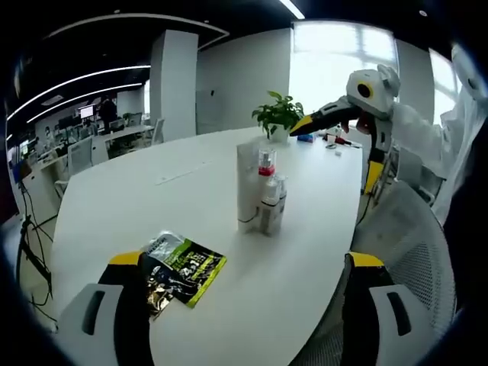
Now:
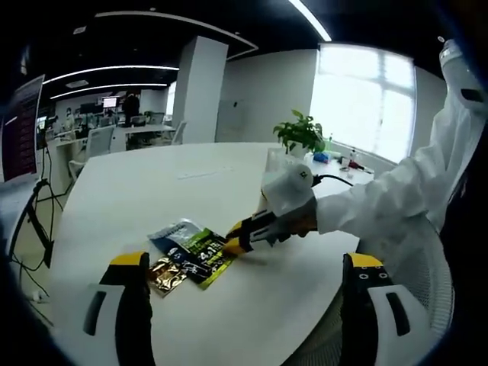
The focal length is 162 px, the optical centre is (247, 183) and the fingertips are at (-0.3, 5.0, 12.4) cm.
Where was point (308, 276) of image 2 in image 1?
[301, 278]
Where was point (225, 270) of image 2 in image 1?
[211, 284]
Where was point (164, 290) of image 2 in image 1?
[154, 312]
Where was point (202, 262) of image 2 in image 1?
[186, 279]
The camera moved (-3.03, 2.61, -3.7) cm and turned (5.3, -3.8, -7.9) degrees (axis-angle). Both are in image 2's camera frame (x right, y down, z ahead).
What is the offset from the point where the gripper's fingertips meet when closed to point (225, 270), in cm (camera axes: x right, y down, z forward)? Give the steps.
In image 1: (211, 284)
Lens distortion: too large to triangulate
Depth ≈ 24.5 cm
Right of the camera ≈ -3.7 cm
Down from the camera ≈ 14.7 cm
Offset = (right, down, depth) - fingertips = (-3.7, 14.7, 24.5) - (-0.3, 5.0, 12.4) = (-3.4, 9.7, 12.1) cm
Would closing now pinch that exact spot? no
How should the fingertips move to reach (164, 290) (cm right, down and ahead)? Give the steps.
In image 1: (154, 312)
Lens distortion: too large to triangulate
Depth ≈ 18.1 cm
Right of the camera ≈ -12.5 cm
Down from the camera ≈ 16.0 cm
Offset = (right, down, depth) - fingertips = (-12.5, 16.0, 18.1) - (-0.3, 5.0, 12.4) = (-12.2, 11.0, 5.7) cm
Would closing now pinch that exact spot? no
